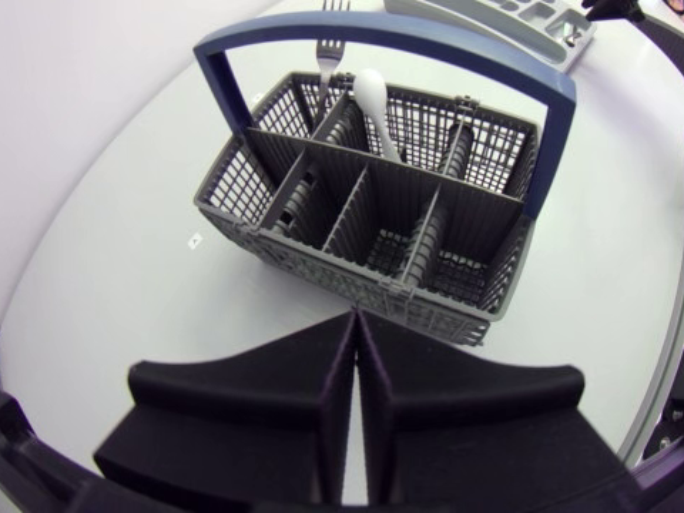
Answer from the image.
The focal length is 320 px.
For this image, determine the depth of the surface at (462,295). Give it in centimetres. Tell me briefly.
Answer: 26.2 cm.
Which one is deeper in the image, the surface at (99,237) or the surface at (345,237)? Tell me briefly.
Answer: The surface at (99,237), by depth.
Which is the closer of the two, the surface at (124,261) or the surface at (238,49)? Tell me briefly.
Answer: The surface at (124,261), I think.
